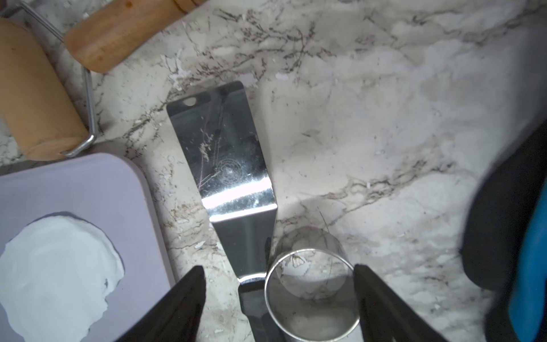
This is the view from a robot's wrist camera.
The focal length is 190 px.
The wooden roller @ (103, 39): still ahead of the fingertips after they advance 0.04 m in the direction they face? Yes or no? yes
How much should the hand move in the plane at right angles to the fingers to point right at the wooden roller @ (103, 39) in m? left by 0.121 m, then up by 0.104 m
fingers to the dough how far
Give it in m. 0.242 m
